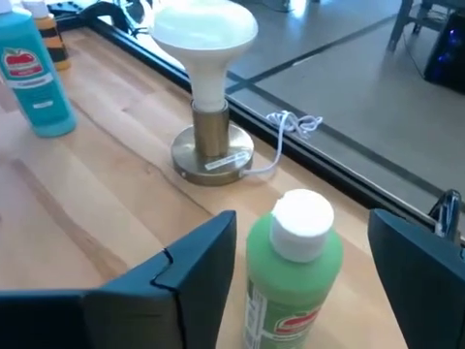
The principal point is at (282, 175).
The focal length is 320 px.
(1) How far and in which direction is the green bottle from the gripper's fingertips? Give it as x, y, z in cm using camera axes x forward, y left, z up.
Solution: (2.8, 0.5, -1.1)
